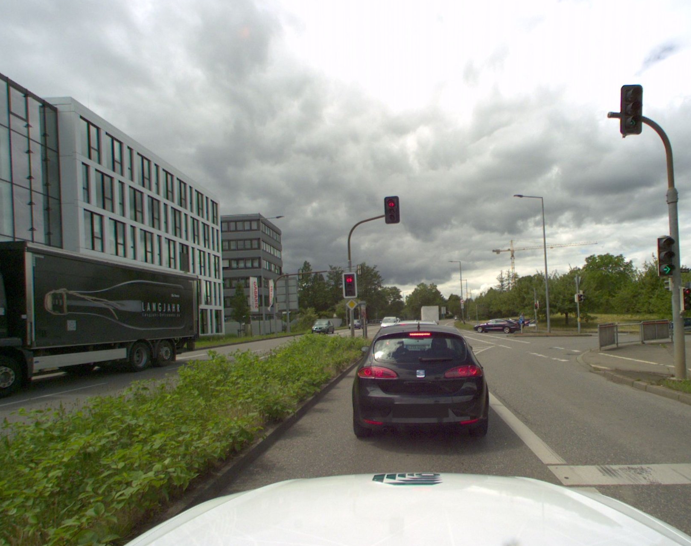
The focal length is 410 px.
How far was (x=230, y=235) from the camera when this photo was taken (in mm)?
77702

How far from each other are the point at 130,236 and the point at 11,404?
34703 mm

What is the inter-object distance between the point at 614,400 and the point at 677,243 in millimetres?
3884

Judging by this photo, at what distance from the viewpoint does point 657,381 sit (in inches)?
289

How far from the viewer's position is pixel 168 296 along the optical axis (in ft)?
52.2

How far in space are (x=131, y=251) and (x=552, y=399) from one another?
40843 millimetres

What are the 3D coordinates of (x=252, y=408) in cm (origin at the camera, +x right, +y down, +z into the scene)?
(-125, 187, 582)

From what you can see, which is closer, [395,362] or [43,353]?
[395,362]

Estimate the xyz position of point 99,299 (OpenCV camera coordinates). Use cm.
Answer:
(-678, 83, 1273)

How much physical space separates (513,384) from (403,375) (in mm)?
5112

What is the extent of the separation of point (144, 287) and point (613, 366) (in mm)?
14843

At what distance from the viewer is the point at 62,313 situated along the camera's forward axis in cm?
1140

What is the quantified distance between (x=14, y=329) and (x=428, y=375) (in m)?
10.1

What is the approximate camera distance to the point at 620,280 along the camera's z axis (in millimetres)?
56325

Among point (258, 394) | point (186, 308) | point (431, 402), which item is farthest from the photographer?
point (186, 308)

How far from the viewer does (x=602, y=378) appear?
29.4 feet

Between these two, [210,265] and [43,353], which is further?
[210,265]

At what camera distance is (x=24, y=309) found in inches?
428

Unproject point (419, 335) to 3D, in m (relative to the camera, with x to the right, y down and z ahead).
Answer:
(0.95, 0.77, 5.02)

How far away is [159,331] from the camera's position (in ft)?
49.4

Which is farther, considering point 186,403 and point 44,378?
point 44,378

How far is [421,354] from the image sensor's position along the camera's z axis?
5381 millimetres

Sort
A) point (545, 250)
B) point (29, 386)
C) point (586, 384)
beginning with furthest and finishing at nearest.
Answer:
point (545, 250), point (29, 386), point (586, 384)
